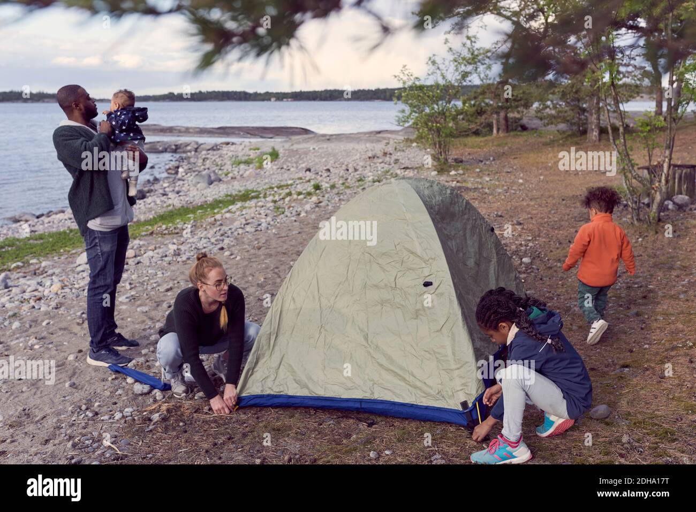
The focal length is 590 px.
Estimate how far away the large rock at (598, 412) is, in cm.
443.8
